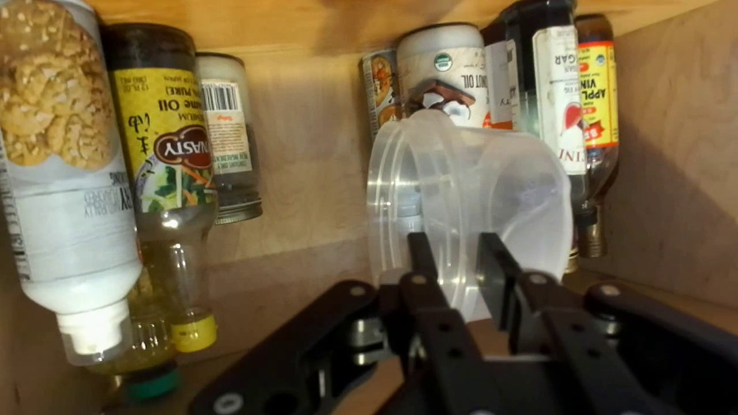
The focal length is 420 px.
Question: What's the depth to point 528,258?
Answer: Point 528,258 appears at a camera distance of 17.9 cm.

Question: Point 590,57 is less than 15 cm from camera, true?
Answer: No

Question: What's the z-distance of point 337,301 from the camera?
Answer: The distance from the camera to point 337,301 is 11.4 cm.

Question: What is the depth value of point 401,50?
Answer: Measured from the camera, point 401,50 is 36.5 cm away.

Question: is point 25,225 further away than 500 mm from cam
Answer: No

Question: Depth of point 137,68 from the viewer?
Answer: The distance from the camera to point 137,68 is 26.1 cm.

